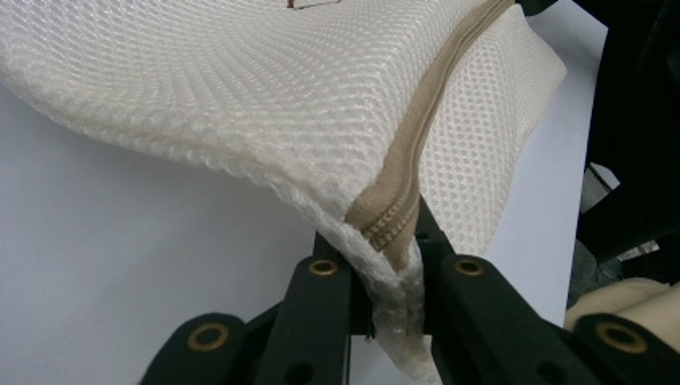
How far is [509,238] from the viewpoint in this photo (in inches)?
6.49

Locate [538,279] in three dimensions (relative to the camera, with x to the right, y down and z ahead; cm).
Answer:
(8.9, 3.9, 15.6)

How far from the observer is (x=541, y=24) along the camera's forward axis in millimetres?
319

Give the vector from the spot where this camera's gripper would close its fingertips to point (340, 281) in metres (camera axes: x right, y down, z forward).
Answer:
(-0.009, 0.010, -0.046)

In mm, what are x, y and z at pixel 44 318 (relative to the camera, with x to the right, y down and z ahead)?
(-75, 32, 88)

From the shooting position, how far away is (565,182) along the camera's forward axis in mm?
206

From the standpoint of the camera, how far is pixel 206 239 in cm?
11.1

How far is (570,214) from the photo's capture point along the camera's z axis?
7.53 inches

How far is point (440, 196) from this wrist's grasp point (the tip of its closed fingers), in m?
0.03

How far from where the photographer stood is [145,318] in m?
0.09

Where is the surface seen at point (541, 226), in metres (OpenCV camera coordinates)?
(0.103, 0.017, 0.177)

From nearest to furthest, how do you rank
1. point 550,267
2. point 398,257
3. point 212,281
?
point 398,257 < point 212,281 < point 550,267

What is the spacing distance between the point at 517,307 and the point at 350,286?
2.9 cm

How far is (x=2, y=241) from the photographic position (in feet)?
0.29

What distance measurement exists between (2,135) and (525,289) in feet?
0.64

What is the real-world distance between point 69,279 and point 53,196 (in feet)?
0.09

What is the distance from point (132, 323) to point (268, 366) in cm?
6.4

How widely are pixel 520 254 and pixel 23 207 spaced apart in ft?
0.61

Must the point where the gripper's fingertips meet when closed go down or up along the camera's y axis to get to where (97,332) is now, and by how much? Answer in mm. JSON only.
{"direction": "down", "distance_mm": 28}

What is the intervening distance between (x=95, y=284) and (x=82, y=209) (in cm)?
2.4

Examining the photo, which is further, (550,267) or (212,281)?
(550,267)

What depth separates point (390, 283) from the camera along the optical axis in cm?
7.4

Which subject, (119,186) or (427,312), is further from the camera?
(119,186)

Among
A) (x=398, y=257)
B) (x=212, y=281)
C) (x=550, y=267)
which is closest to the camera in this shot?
(x=398, y=257)

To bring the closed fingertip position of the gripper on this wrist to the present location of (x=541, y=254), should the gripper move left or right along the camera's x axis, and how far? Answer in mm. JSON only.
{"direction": "right", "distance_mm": 87}

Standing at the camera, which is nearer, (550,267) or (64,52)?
(64,52)

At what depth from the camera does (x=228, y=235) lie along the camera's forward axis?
0.383 ft
